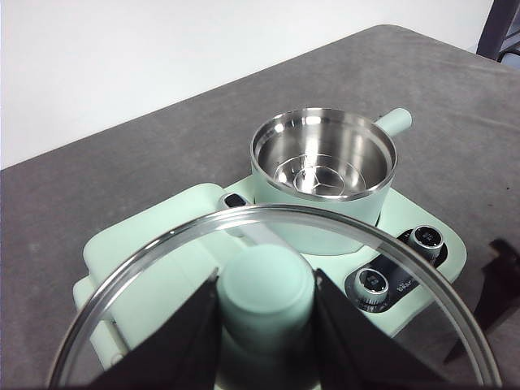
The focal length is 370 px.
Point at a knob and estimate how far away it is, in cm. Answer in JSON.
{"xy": [370, 283], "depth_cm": 35.5}
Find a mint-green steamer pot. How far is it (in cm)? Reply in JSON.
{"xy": [327, 158], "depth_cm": 46.0}
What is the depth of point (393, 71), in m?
0.810
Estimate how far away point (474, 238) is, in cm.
48.7
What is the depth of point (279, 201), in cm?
37.6
